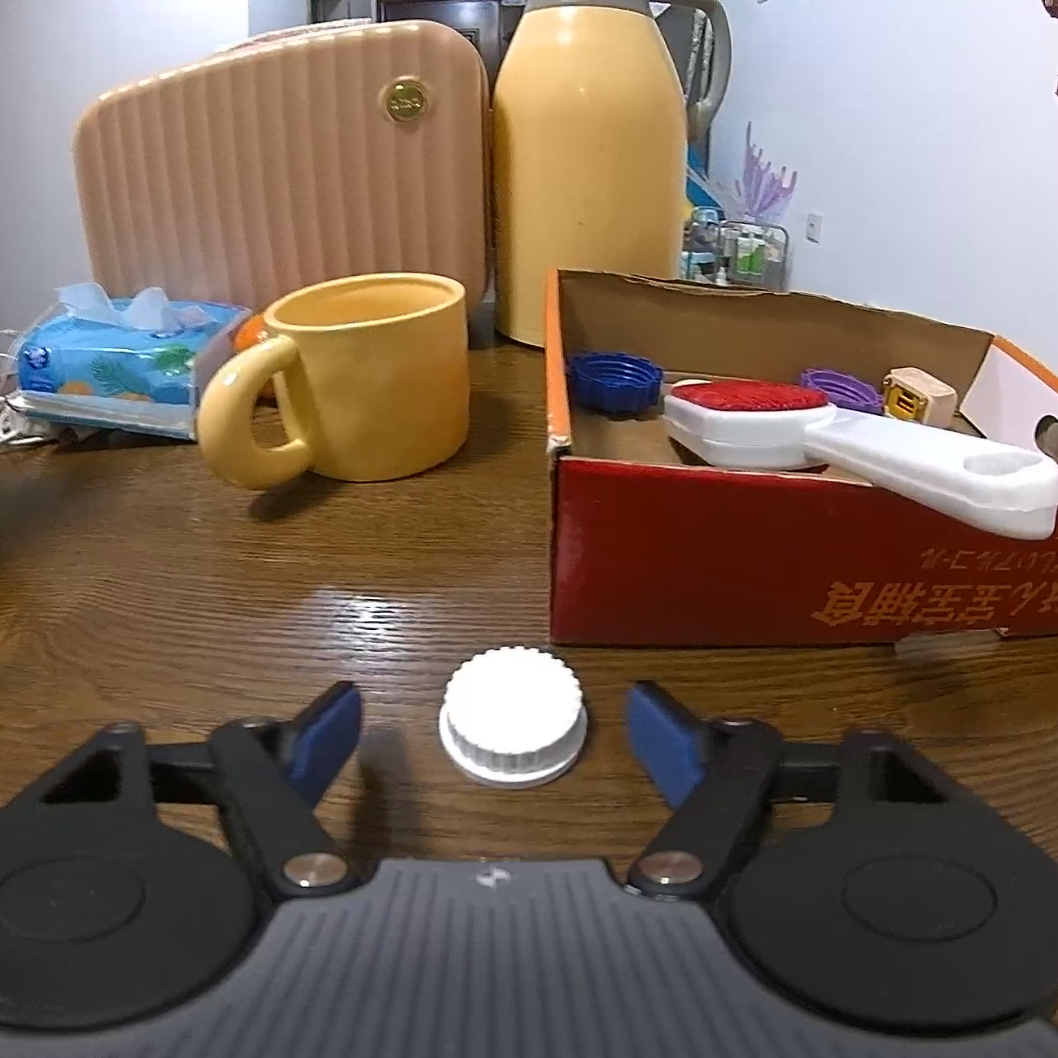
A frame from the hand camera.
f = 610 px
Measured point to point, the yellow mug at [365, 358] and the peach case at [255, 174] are 213 millimetres apart.
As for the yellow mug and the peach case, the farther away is the peach case.
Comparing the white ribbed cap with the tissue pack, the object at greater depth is the tissue pack.
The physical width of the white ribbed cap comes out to 39 millimetres.
